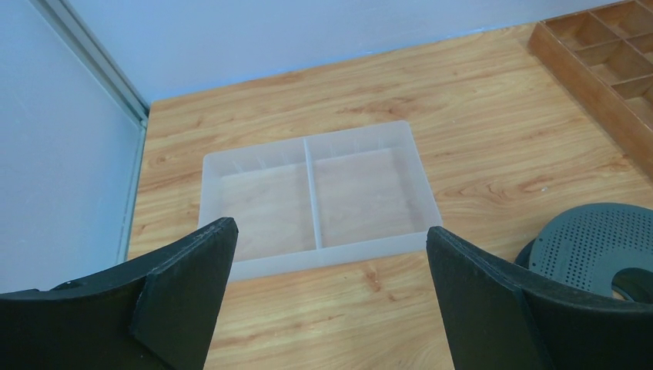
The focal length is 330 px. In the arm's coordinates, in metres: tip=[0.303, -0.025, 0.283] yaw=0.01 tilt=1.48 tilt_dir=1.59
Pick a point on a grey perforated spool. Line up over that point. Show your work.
Grey perforated spool: pixel (592, 243)
Spot straight below the gripper: (363, 344)
Offset right in the image ~ 0.240 m
Offset up in the image ~ 0.081 m
Image right, in the arm's axes = (cos(yaw), sin(yaw)) = (cos(0.01), sin(0.01)) = (1.000, 0.010)
Image up, in the arm's axes = (-sin(yaw), cos(yaw)) = (-0.010, 1.000)
Move = offset right * image right + offset up * image up = 0.240 * (1.000, 0.010) + 0.081 * (-0.010, 1.000) = (0.239, 0.083) m
Goal = tip + move = (0.303, -0.025) + (0.239, 0.083) = (0.542, 0.058) m
Length of the move = sqrt(0.239**2 + 0.083**2) = 0.253 m
Lined up already (within 0.02 m)? 0.253 >= 0.02, so no
